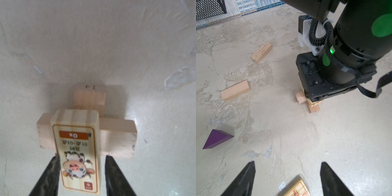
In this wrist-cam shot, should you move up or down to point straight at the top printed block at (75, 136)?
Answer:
up
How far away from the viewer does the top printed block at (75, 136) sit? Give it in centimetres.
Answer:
8
